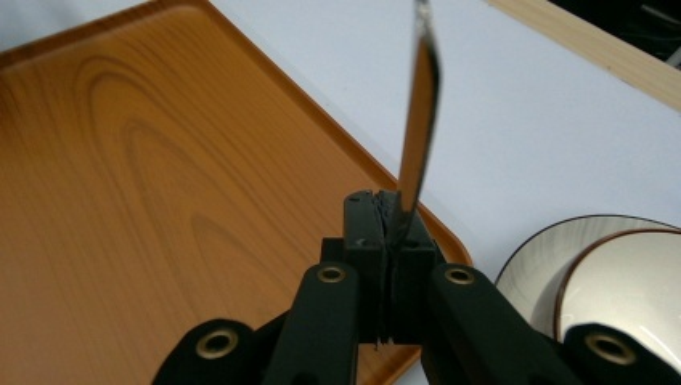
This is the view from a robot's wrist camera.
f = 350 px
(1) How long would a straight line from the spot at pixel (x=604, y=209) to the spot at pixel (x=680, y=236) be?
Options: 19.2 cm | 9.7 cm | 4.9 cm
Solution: 9.7 cm
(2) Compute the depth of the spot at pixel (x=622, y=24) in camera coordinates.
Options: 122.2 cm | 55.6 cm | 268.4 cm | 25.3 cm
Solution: 122.2 cm
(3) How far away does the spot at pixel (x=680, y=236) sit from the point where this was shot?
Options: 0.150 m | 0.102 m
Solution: 0.150 m
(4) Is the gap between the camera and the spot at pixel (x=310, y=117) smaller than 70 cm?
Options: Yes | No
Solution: Yes
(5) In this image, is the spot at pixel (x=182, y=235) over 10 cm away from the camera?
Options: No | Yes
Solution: Yes
